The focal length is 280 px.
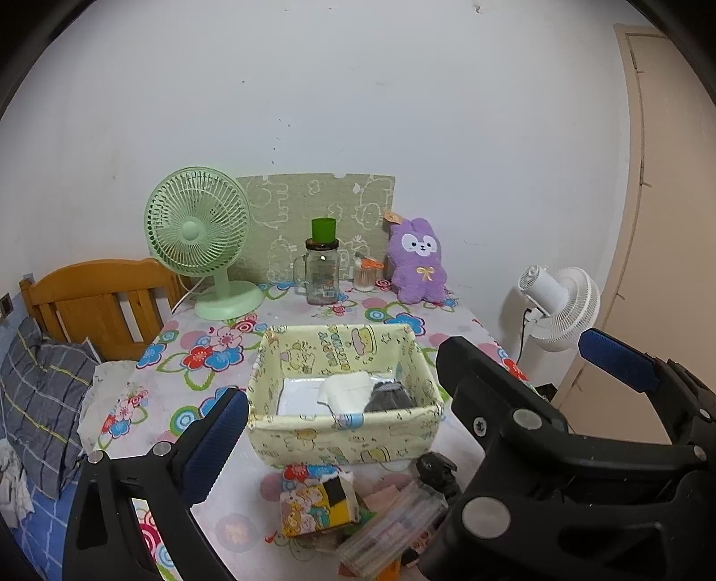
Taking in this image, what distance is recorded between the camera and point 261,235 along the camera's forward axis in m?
0.651

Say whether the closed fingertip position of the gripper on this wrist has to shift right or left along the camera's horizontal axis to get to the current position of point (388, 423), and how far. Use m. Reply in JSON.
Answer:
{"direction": "right", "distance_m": 0.025}

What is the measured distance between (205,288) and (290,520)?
2.093 ft

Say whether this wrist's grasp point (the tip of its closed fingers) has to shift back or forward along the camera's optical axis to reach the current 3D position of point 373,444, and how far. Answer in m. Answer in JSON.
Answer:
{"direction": "forward", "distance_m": 0.131}

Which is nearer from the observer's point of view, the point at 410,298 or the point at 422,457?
the point at 422,457

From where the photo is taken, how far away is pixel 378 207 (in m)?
0.665

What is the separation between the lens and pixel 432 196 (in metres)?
0.669

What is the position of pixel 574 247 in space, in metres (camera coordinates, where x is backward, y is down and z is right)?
(-0.822, -0.257, 0.841)

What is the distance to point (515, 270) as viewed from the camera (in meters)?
0.824

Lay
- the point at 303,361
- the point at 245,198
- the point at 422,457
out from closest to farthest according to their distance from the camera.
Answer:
the point at 422,457
the point at 303,361
the point at 245,198

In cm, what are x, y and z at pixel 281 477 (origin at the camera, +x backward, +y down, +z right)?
(-26.4, 18.7, -9.0)

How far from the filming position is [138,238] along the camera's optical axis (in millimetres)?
568

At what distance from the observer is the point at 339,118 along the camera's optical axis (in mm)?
535

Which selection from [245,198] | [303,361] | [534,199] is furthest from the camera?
[534,199]

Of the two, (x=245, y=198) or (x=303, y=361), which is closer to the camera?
(x=303, y=361)

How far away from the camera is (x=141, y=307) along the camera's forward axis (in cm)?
63.5

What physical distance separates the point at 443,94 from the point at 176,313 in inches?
34.12

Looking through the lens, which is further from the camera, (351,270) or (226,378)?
(351,270)

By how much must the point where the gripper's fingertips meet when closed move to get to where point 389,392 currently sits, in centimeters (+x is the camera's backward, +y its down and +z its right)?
(-17.9, 5.8, 3.3)

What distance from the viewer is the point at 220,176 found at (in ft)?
1.251

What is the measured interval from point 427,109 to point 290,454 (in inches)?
30.10

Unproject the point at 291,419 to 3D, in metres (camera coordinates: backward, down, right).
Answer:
(-0.226, 0.095, -0.062)

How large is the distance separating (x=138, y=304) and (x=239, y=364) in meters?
0.522

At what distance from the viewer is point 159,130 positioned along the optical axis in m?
0.441

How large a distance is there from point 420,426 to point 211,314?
49.2cm

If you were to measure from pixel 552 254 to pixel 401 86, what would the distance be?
76.3cm

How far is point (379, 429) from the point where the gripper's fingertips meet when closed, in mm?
142
